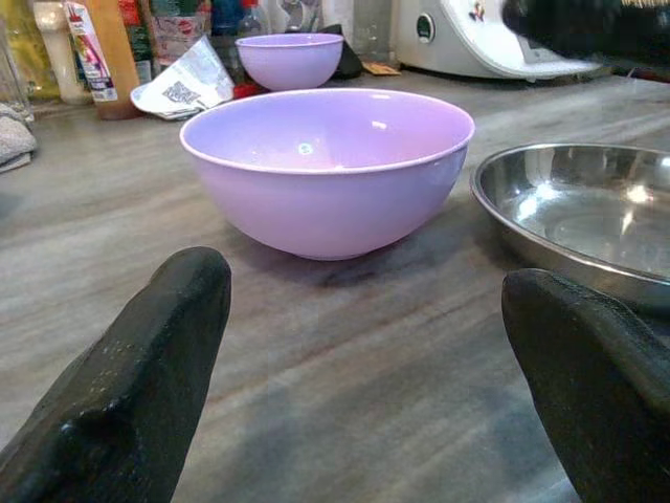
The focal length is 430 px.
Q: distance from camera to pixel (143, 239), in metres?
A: 0.236m.
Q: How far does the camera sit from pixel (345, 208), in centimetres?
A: 15.7cm.
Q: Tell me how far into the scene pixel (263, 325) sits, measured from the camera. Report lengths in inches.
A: 6.8in.
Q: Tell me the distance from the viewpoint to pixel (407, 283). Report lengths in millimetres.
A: 195mm.
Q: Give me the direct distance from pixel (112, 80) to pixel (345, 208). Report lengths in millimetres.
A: 404mm.
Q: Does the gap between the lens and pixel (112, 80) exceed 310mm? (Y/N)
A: Y.
